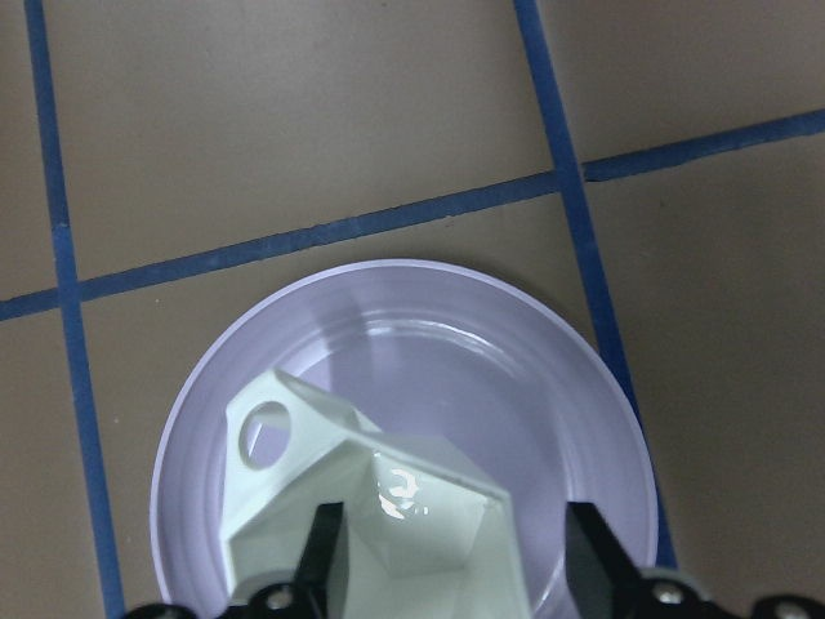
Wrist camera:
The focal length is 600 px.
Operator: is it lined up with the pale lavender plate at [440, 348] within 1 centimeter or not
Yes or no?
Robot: No
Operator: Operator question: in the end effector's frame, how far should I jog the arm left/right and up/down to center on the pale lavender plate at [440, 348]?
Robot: 0.3 centimeters left; 3.1 centimeters up
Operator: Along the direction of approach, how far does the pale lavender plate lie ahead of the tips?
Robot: 9.7 centimeters
